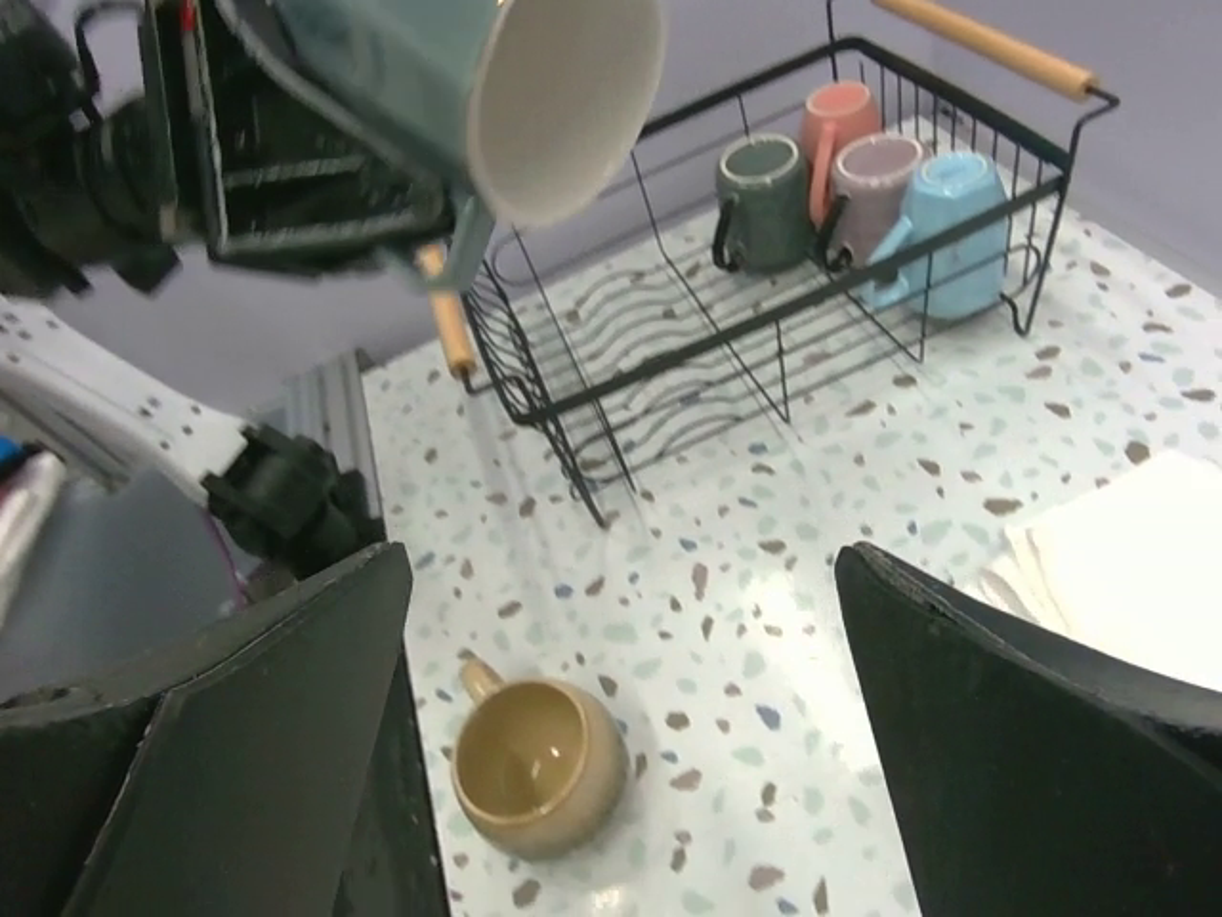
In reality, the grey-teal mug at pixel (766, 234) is 82 millimetres wide.
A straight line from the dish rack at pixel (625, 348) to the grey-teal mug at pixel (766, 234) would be 171 millimetres long.
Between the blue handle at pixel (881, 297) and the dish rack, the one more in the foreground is the blue handle.
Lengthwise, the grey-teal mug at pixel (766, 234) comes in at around 124 millimetres.
